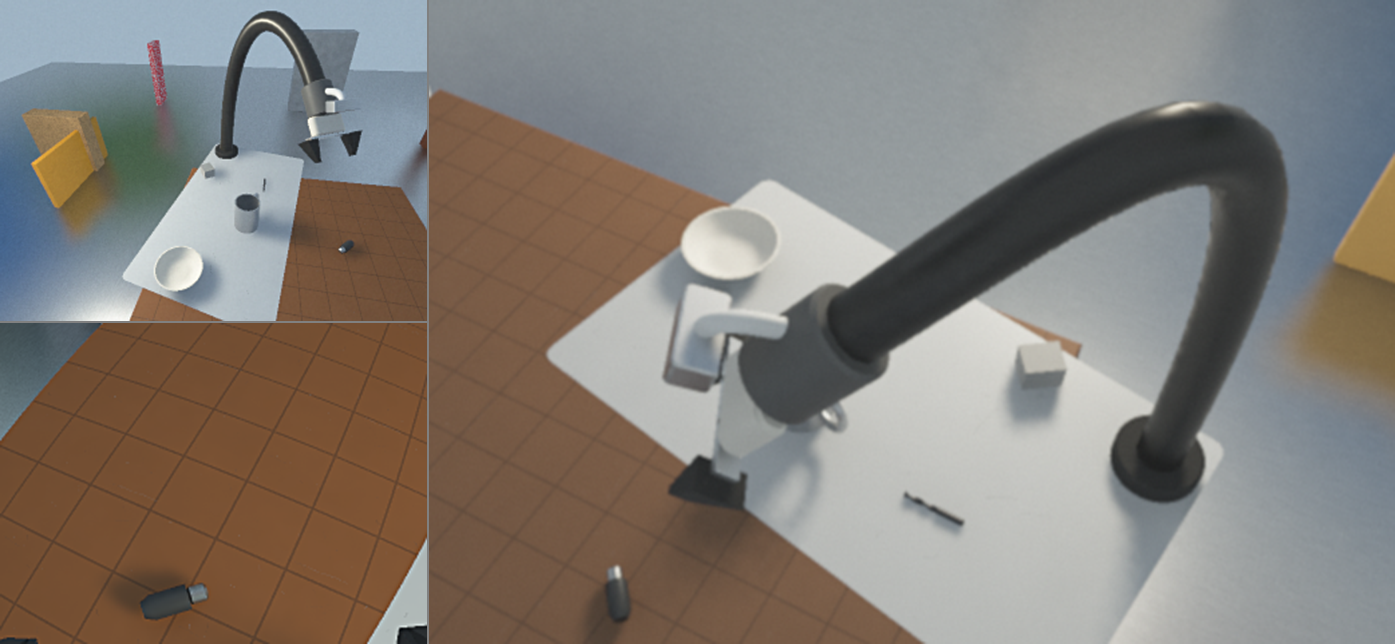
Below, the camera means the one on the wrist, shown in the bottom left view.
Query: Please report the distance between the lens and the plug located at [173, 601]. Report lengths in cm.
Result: 31.1 cm.
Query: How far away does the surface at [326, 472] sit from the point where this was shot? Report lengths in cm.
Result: 38.7 cm.
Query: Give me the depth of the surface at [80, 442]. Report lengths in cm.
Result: 40.6 cm.
